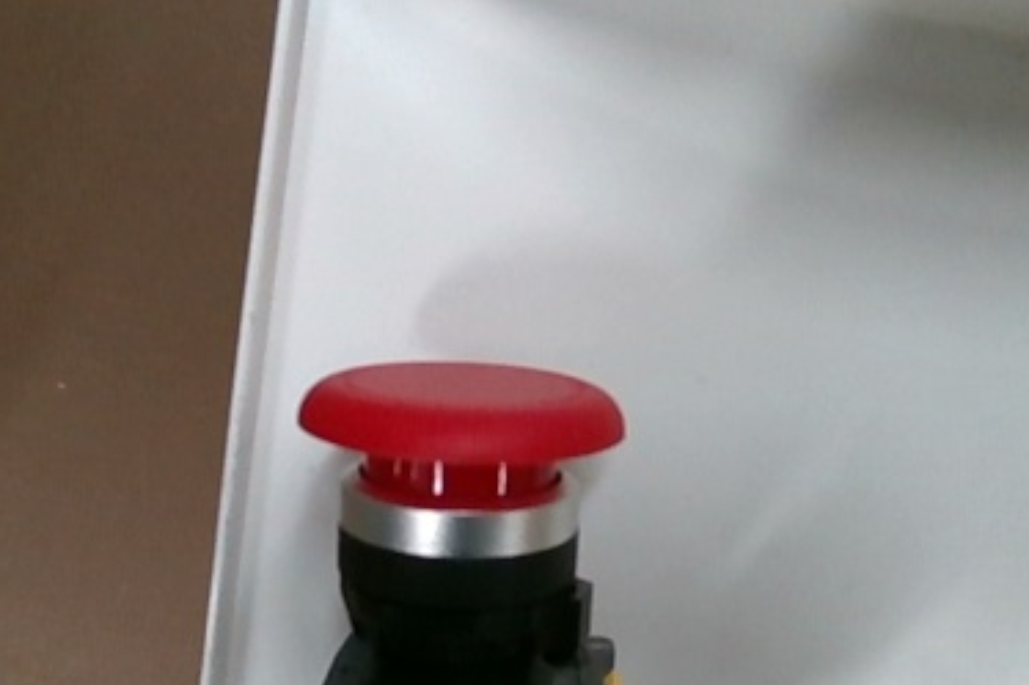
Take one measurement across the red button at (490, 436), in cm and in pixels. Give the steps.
True size: about 3.6 cm
Opposite edges: (317, 436), (623, 436)
Size in pixels = 623 - 317 = 306 px
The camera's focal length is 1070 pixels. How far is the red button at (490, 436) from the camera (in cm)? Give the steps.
Depth = focal length * true size / size in pixels = 1070 * 3.6 / 306 = 12.6 cm
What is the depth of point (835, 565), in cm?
16.3
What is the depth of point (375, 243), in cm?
15.0
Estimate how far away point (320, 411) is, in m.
0.127
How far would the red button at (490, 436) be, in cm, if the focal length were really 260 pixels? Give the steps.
Depth = focal length * true size / size in pixels = 260 * 3.6 / 306 = 3.1 cm
